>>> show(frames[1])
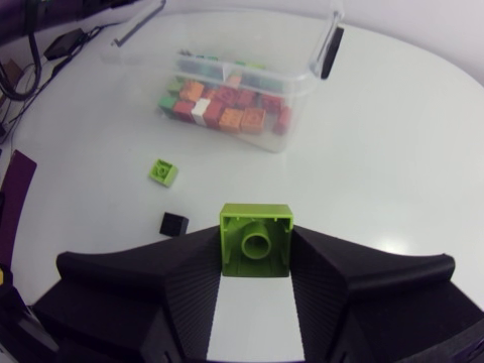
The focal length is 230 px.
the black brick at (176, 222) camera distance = 29.6 cm
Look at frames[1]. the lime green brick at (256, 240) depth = 10.2 cm
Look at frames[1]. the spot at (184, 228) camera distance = 30.2 cm
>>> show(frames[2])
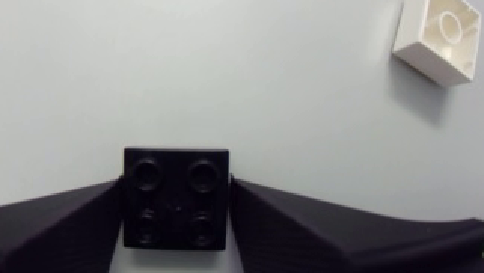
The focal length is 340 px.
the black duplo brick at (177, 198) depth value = 9.5 cm
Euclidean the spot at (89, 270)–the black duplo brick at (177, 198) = 3.2 cm
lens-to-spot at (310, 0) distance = 12.4 cm
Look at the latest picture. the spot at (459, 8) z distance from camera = 11.3 cm
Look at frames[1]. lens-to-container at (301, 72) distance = 15.8 cm
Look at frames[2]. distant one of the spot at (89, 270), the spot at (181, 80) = the spot at (181, 80)
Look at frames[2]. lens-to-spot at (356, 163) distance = 12.7 cm
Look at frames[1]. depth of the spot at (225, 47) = 35.4 cm
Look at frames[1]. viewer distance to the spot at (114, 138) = 39.3 cm
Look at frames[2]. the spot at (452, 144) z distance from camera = 13.5 cm
